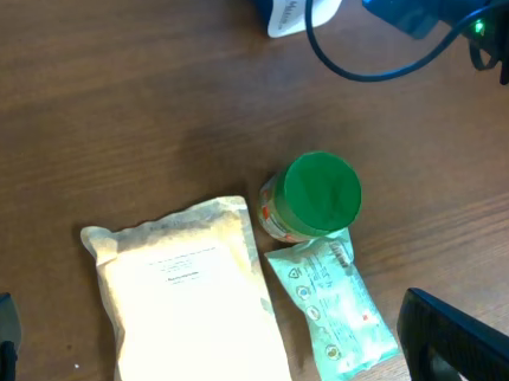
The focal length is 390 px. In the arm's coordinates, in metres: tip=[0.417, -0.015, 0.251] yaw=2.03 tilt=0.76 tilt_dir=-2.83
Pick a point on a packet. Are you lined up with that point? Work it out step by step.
Packet: at (182, 284)
Where the gripper would land, going straight down: (171, 298)
Gap right in the picture ≈ 0.009 m
Gap up in the picture ≈ 0.012 m
Picture right, in the arm's axes = (cos(yaw), sin(yaw)) = (cos(2.03), sin(2.03)) = (-0.443, 0.896)
Picture up, in the arm's axes = (-sin(yaw), cos(yaw)) = (-0.896, -0.443)
Move = gap right × picture right + gap up × picture up = 0.009 × (-0.443, 0.896) + 0.012 × (-0.896, -0.443) = (-0.015, 0.003) m
Target = tip + move = (0.417, -0.015) + (-0.015, 0.003) = (0.402, -0.012) m
Length of the move = √((-0.015)² + 0.003²) = 0.015 m
Lined up (within 0.02 m)? 0.015 < 0.02, so yes
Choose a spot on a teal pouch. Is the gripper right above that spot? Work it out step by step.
Teal pouch: at (354, 342)
Where the gripper would land, going straight down: (171, 298)
Gap right in the picture ≈ 0.154 m
Gap up in the picture ≈ -0.035 m
Picture right, in the arm's axes = (cos(yaw), sin(yaw)) = (cos(2.03), sin(2.03)) = (-0.443, 0.896)
Picture up, in the arm's axes = (-sin(yaw), cos(yaw)) = (-0.896, -0.443)
Move = gap right × picture right + gap up × picture up = 0.154 × (-0.443, 0.896) + (-0.035) × (-0.896, -0.443) = (-0.037, 0.153) m
Target = tip + move = (0.417, -0.015) + (-0.037, 0.153) = (0.380, 0.138) m
Length of the move = √((-0.037)² + 0.153²) = 0.157 m
Lined up (within 0.02 m)? 0.157 ≥ 0.02, so no
